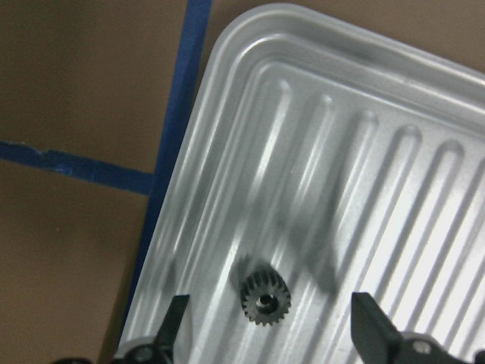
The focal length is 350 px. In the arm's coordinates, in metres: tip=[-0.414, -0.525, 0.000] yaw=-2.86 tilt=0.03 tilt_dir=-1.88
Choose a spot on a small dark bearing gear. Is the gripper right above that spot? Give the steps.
Small dark bearing gear: pixel (265, 293)
Spot straight below the gripper: (269, 310)
Offset right in the image ≈ -0.003 m
Offset up in the image ≈ 0.011 m
Image right, in the arm's axes = (cos(yaw), sin(yaw)) = (cos(-2.86), sin(-2.86)) = (-0.961, -0.278)
Image up, in the arm's axes = (-sin(yaw), cos(yaw)) = (0.278, -0.961)
Move = offset right × image right + offset up × image up = -0.003 × (-0.961, -0.278) + 0.011 × (0.278, -0.961) = (0.006, -0.010) m
Target = tip + move = (-0.414, -0.525) + (0.006, -0.010) = (-0.408, -0.535) m
Distance to move = √(0.006² + (-0.010)²) = 0.012 m
Lined up (within 0.02 m)? 0.012 < 0.02, so yes
